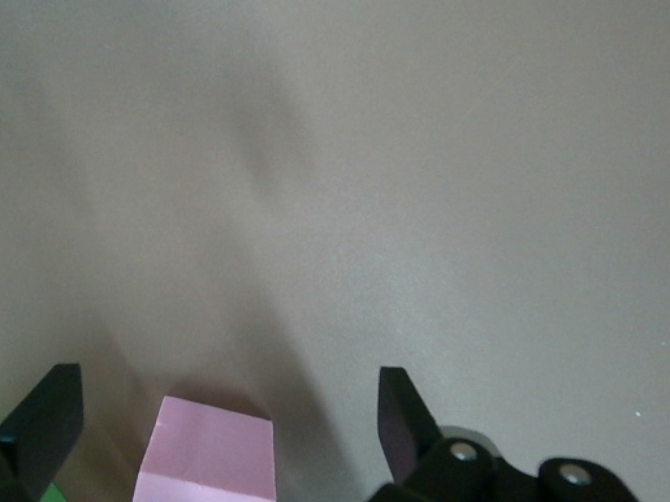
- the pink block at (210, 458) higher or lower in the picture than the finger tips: lower
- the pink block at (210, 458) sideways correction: 0.6 inches left
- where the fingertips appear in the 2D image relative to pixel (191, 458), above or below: above
